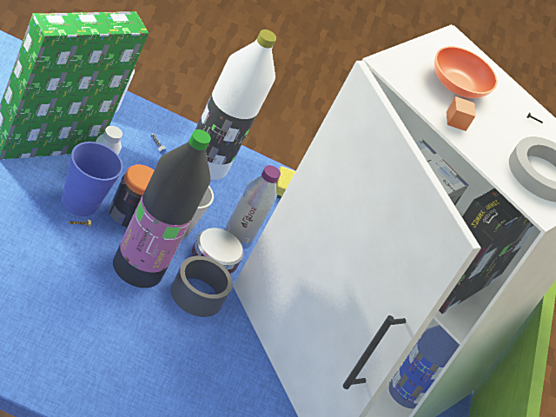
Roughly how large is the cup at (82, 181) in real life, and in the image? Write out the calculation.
True size ≈ 12.4 cm
Endpoints: (65, 208), (106, 146)
Apparent size = √((106 - 65)² + (208 - 146)²) = 74 px
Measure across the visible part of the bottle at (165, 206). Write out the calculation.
True size ≈ 8.5 cm
Endpoints: (143, 195), (191, 219)
Apparent size = √((191 - 143)² + (219 - 195)²) = 54 px
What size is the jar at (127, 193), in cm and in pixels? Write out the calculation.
True size ≈ 10.4 cm
Endpoints: (116, 220), (141, 165)
Apparent size = √((141 - 116)² + (220 - 165)²) = 60 px
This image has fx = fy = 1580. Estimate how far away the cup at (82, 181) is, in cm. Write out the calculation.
Distance from the camera = focal length × true size / apparent size = 1580 × 12.4 / 74 = 264.8 cm
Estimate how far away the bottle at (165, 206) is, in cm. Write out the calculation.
Distance from the camera = focal length × true size / apparent size = 1580 × 8.5 / 54 = 248.7 cm
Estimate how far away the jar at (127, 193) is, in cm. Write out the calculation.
Distance from the camera = focal length × true size / apparent size = 1580 × 10.4 / 60 = 273.9 cm
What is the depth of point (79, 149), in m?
2.645
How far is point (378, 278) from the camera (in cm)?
233.9
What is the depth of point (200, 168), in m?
2.458
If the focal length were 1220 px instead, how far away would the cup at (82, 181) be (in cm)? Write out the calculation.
Distance from the camera = focal length × true size / apparent size = 1220 × 12.4 / 74 = 204.4 cm
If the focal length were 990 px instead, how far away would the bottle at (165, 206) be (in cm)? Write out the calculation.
Distance from the camera = focal length × true size / apparent size = 990 × 8.5 / 54 = 155.8 cm
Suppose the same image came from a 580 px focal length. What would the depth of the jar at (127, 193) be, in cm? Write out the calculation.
Distance from the camera = focal length × true size / apparent size = 580 × 10.4 / 60 = 100.5 cm
